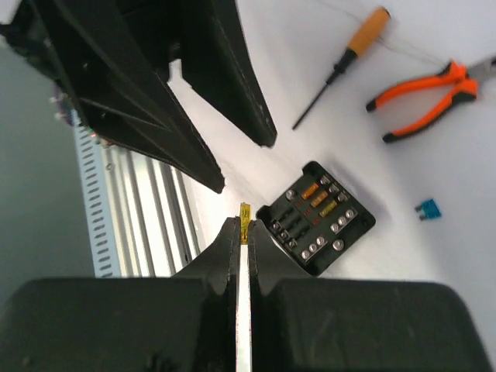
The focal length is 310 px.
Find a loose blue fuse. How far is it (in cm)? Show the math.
Pixel: (428, 208)
Opposite edges: (423, 202), (432, 220)
Apparent span = sqrt((432 - 423)**2 + (220 - 202)**2) = 20 px
Actual span ~ 1.9 cm
Depth = focal length * actual span / apparent span = 310 * 1.9 / 20 = 29.4 cm
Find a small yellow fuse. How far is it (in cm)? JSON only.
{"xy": [245, 211], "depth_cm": 14.2}
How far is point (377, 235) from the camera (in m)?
0.30
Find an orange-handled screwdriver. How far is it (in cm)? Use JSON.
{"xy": [341, 66], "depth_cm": 33.5}
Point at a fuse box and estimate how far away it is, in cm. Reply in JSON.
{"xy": [316, 218], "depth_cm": 30.0}
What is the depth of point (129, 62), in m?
0.12
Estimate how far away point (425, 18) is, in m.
0.33
